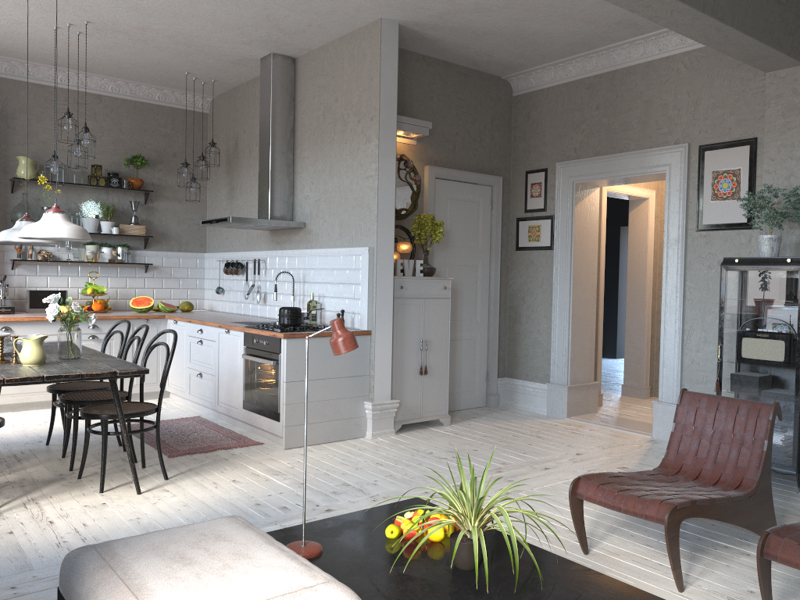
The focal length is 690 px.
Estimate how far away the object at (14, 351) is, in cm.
402.6
